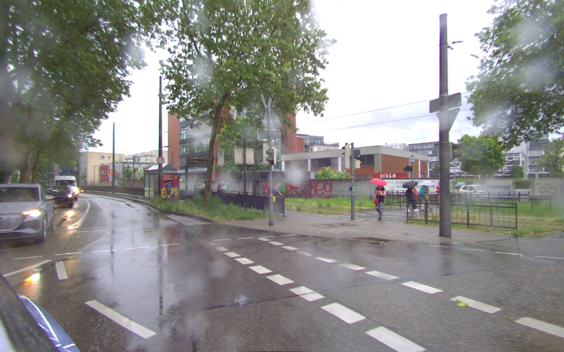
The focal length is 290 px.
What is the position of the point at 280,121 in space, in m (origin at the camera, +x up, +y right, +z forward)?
(2.41, 0.13, 13.63)

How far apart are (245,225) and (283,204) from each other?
3255 millimetres

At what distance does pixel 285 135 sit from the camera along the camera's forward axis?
13.3 meters

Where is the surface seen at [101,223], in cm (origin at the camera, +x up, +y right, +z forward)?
(-200, -743, 1237)

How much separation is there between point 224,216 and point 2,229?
24.8 ft

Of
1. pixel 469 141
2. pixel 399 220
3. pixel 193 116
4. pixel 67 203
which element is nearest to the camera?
pixel 399 220

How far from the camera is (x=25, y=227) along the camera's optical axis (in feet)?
25.5

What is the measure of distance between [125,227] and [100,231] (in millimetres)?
1120

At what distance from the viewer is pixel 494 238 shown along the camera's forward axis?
8707 mm

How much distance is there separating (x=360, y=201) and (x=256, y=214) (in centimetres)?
1286

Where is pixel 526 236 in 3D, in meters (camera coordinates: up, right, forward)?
(-1.92, 8.00, 9.41)

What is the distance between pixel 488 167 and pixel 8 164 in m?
54.4

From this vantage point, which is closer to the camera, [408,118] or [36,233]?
[36,233]

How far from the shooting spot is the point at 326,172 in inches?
1072

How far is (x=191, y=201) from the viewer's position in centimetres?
1783

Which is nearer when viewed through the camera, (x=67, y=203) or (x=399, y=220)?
(x=399, y=220)

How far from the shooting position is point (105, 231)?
10191mm

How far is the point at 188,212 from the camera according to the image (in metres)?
14.9

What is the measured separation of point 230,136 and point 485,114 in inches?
1397

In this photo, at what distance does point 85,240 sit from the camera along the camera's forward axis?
28.0 ft

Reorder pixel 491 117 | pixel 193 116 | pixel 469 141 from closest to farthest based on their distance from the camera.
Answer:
pixel 193 116, pixel 491 117, pixel 469 141

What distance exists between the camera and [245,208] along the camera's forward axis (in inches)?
635

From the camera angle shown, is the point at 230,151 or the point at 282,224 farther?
the point at 230,151
